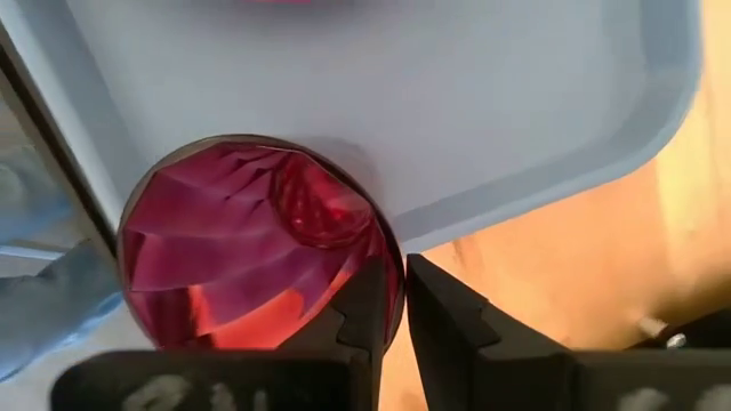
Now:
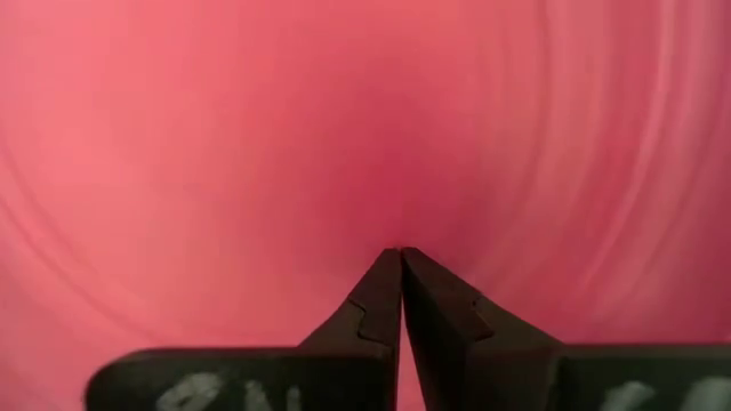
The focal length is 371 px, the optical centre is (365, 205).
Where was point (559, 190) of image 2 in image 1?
out of view
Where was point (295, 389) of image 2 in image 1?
on the gripper
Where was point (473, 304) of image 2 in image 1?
on the gripper
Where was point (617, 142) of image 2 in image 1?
out of view
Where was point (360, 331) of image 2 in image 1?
on the gripper
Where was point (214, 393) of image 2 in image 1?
on the gripper
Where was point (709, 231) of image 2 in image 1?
out of view
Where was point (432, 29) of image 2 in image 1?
out of view
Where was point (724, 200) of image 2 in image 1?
out of view
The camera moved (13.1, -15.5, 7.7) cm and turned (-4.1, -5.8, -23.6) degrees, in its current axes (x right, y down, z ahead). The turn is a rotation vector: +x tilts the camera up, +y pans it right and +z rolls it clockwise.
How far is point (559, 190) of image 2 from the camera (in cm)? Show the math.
Match in image 1: out of view, so can't triangulate
Depth ≈ 10.6 cm
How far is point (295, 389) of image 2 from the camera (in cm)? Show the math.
Match in image 1: it moves with the camera, so can't triangulate
Depth ≈ 3.5 cm
